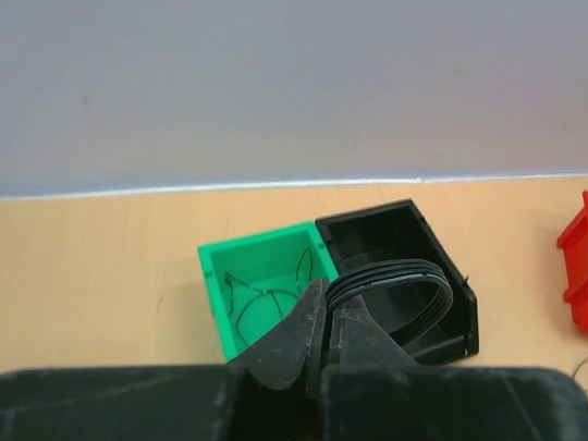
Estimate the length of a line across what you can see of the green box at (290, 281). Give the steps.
Physical size ≈ 12.0 cm
Endpoints: (210, 304), (335, 269)
Size in pixels = sqrt((335 - 210)^2 + (304 - 269)^2) = 130 px
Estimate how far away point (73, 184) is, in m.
0.518
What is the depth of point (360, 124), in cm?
53.6
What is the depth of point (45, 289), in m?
0.443
